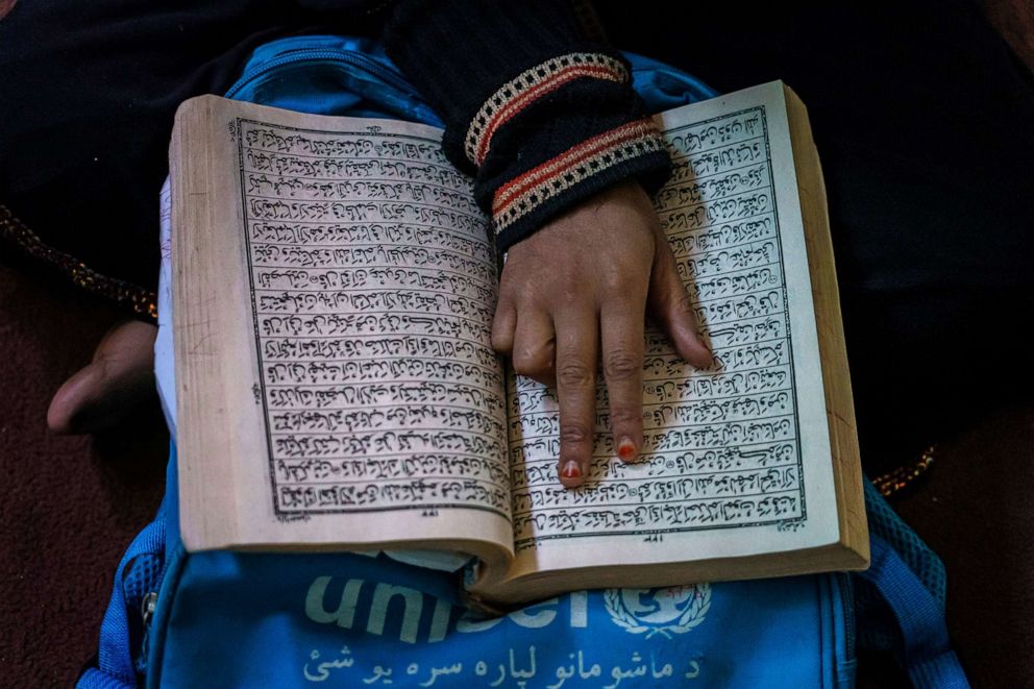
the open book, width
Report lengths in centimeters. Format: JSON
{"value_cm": 31.6}
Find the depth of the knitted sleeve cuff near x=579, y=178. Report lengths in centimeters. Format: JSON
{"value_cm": 66.2}
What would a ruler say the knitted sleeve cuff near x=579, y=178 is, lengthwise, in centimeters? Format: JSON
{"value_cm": 8.9}
